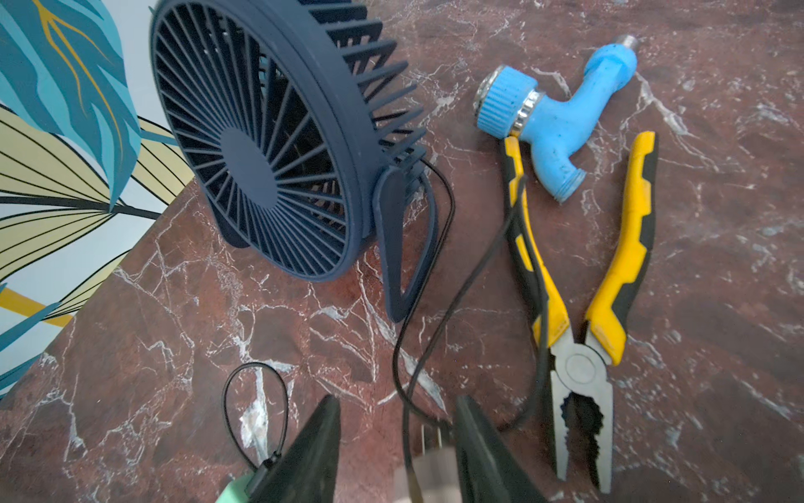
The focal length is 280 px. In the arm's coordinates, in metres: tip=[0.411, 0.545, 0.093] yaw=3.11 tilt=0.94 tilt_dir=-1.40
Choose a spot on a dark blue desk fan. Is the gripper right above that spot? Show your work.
Dark blue desk fan: at (261, 165)
Spot straight below the gripper: (430, 404)
Offset right in the image ≈ -0.057 m
Offset up in the image ≈ 0.090 m
Image right, in the arm's axes = (cos(yaw), sin(yaw)) = (cos(3.11), sin(3.11)) = (-1.000, 0.032)
Image up, in the arm's axes = (-sin(yaw), cos(yaw)) = (-0.032, -1.000)
Move = offset right · image right + offset up · image up = -0.057 · (-1.000, 0.032) + 0.090 · (-0.032, -1.000) = (0.054, -0.092) m
Goal = tip + move = (0.411, 0.545) + (0.054, -0.092) = (0.465, 0.453) m
Length of the move = √(0.054² + (-0.092)²) = 0.107 m
Lined up (within 0.02 m)? 0.107 ≥ 0.02, so no
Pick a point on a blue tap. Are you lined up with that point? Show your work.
Blue tap: at (552, 114)
Spot straight below the gripper: (430, 404)
Offset right in the image ≈ 0.085 m
Offset up in the image ≈ 0.147 m
Image right, in the arm's axes = (cos(yaw), sin(yaw)) = (cos(3.11), sin(3.11)) = (-1.000, 0.032)
Image up, in the arm's axes = (-sin(yaw), cos(yaw)) = (-0.032, -1.000)
Move = offset right · image right + offset up · image up = 0.085 · (-1.000, 0.032) + 0.147 · (-0.032, -1.000) = (-0.090, -0.144) m
Goal = tip + move = (0.411, 0.545) + (-0.090, -0.144) = (0.321, 0.401) m
Length of the move = √((-0.090)² + (-0.144)²) = 0.170 m
Lined up (within 0.02 m)? 0.170 ≥ 0.02, so no
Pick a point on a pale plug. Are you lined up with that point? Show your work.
Pale plug: at (429, 470)
Spot straight below the gripper: (430, 404)
Offset right in the image ≈ -0.002 m
Offset up in the image ≈ -0.029 m
Image right, in the arm's axes = (cos(yaw), sin(yaw)) = (cos(3.11), sin(3.11)) = (-1.000, 0.032)
Image up, in the arm's axes = (-sin(yaw), cos(yaw)) = (-0.032, -1.000)
Move = offset right · image right + offset up · image up = -0.002 · (-1.000, 0.032) + (-0.029) · (-0.032, -1.000) = (0.003, 0.029) m
Goal = tip + move = (0.411, 0.545) + (0.003, 0.029) = (0.414, 0.574) m
Length of the move = √(0.003² + 0.029²) = 0.029 m
Lined up (within 0.02 m)? 0.029 ≥ 0.02, so no
